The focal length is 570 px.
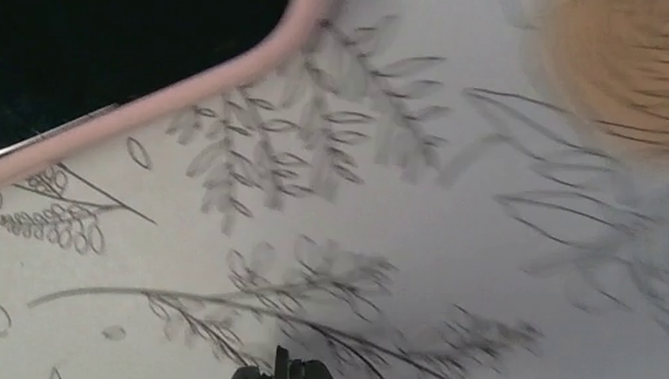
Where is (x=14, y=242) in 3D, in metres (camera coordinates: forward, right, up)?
(0.096, -0.057, -0.009)

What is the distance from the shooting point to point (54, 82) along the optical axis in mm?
87

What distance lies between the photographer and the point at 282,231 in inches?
3.69

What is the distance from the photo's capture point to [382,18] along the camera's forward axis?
85 mm

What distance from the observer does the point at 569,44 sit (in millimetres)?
85

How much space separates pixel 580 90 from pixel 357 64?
3.2cm

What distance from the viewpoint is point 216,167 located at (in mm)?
92

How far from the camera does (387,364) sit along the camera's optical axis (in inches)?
3.90

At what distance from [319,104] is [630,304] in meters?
0.058

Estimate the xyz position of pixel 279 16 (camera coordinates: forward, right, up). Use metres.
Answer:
(0.085, -0.008, 0.026)

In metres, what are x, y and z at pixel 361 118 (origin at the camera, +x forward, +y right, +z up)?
(0.089, 0.004, 0.011)

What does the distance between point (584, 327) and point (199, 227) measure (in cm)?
6.4

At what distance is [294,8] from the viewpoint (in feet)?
0.278

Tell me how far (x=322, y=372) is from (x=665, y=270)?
5.5 centimetres

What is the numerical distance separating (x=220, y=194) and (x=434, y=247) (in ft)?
0.116

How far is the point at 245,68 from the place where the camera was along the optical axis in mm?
87

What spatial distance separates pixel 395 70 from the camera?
0.087 m
